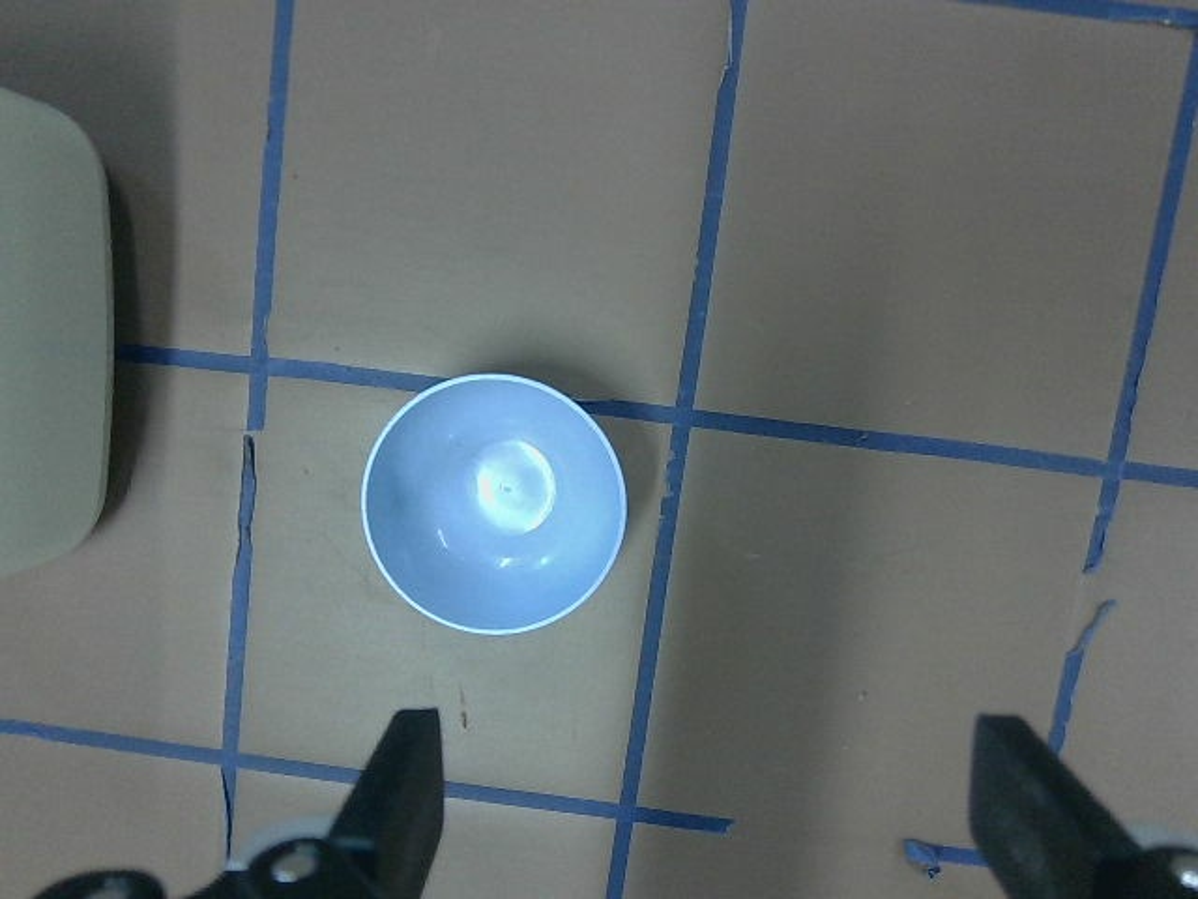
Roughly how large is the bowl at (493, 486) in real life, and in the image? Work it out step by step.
True span ≈ 13.5 cm
Edges: (362, 504), (626, 504)
Apparent span = 626 − 362 = 264 px
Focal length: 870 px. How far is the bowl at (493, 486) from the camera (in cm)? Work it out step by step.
Distance from the camera = focal length × true span / apparent span = 870 × 13.5 / 264 = 44.5 cm
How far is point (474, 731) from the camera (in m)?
0.52
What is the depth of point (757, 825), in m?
0.52
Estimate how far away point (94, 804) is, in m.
0.53
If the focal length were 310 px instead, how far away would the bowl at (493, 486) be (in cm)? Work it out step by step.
Distance from the camera = focal length × true span / apparent span = 310 × 13.5 / 264 = 15.9 cm
